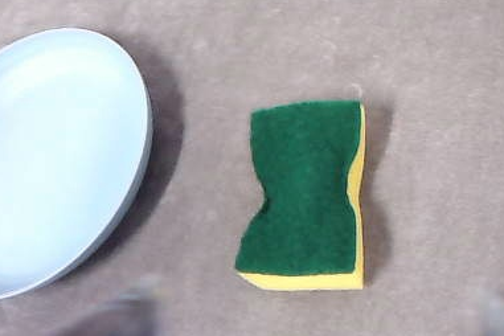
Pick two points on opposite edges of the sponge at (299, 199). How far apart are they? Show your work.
Real size ~ 10.3 cm
Opposite edges: (299, 289), (301, 103)
Apparent size = sqrt((301 - 299)**2 + (289 - 103)**2) = 186 px
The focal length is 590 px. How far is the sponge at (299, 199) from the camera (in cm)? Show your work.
Distance = focal length * real size / apparent size = 590 * 10.3 / 186 = 32.7 cm
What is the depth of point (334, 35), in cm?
39.3
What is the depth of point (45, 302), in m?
0.387
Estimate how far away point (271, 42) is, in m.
0.407
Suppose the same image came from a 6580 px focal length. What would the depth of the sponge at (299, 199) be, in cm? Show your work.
Distance = focal length * real size / apparent size = 6580 * 10.3 / 186 = 364.4 cm
